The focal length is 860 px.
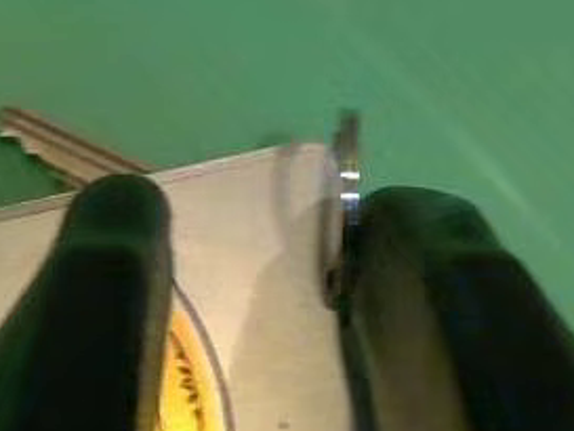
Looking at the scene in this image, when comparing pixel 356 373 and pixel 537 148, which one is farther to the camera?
pixel 537 148

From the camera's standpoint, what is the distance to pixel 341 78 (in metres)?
0.129

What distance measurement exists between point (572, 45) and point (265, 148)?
0.197 ft

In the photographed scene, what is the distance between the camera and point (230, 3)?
129mm

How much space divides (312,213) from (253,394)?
0.081 ft

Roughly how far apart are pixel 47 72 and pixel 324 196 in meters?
0.043

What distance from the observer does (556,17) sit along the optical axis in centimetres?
14.4

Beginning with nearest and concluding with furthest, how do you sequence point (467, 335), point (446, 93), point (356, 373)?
point (467, 335)
point (356, 373)
point (446, 93)

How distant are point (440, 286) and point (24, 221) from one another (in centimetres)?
4.7

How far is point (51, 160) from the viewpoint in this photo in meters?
0.110

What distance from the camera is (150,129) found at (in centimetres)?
11.7

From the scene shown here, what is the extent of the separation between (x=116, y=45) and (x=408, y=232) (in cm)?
5.5

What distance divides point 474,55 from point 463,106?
10 mm

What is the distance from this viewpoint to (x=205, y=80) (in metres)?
0.122

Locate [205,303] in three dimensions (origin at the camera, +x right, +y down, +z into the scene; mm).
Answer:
(-10, 10, 103)

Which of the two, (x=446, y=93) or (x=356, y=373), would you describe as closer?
(x=356, y=373)

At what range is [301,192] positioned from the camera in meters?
0.113

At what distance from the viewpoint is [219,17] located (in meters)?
0.127

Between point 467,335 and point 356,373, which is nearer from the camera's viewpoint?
point 467,335

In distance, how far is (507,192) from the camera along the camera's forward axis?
5.06 inches

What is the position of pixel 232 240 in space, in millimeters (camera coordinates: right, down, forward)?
(-7, 3, 107)

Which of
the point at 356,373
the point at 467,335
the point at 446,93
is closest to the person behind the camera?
the point at 467,335

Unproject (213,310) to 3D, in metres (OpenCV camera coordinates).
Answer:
(-0.009, 0.011, 0.103)
